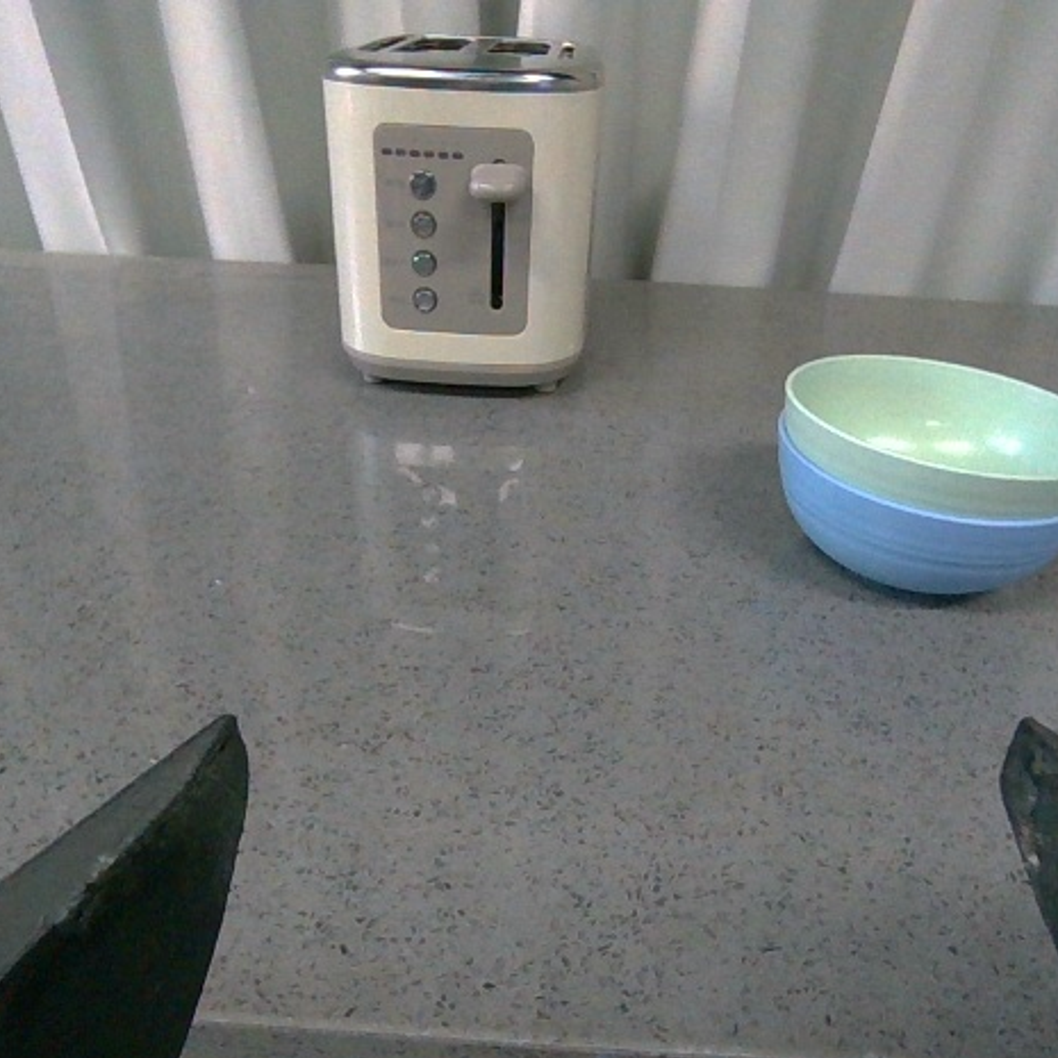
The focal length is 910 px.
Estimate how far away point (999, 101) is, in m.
0.710
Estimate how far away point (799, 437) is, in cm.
37.4
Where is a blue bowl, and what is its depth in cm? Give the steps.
Position in the image: (904, 547)
Edge pixels: (784, 487), (1056, 554)
Apparent size = √((1056 - 784)² + (554 - 487)²) = 280 px
Physical size ≈ 10.7 cm
Depth = focal length · physical size / apparent size = 910 · 10.7 / 280 = 34.8 cm
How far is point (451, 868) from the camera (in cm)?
26.2
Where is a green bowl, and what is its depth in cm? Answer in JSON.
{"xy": [924, 433], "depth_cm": 44.1}
